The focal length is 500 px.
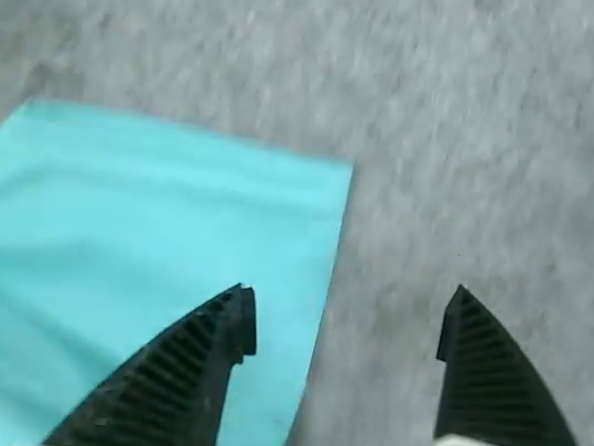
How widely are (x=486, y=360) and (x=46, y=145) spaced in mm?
140

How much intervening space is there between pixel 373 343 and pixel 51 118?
13.4 cm

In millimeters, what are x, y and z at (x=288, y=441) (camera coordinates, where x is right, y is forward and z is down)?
(-3, 194, 85)

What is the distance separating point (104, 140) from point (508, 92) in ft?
0.43

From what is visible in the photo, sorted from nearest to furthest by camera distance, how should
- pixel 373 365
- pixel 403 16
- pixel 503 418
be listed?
pixel 503 418, pixel 403 16, pixel 373 365

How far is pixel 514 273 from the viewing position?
182mm

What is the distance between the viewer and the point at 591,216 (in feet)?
0.58

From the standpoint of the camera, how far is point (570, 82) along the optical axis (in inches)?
6.50

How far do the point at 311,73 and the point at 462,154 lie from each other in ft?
0.19

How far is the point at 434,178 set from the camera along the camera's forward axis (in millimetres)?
170

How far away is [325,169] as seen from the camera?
166 millimetres

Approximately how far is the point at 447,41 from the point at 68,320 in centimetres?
15.7

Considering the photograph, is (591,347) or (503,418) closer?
(503,418)

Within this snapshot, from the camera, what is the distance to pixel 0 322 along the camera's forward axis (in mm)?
172

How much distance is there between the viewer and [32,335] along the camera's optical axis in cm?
17.4

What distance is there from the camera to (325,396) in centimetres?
19.0

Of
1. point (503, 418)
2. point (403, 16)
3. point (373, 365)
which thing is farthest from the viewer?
point (373, 365)

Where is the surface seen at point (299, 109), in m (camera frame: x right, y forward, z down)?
(0.001, 0.161, -0.036)

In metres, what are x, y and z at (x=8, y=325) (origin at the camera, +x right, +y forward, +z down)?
(-0.101, 0.172, 0.036)

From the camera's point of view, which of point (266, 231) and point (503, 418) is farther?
point (266, 231)

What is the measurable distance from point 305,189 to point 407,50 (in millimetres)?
54

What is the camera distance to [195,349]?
10.5 centimetres
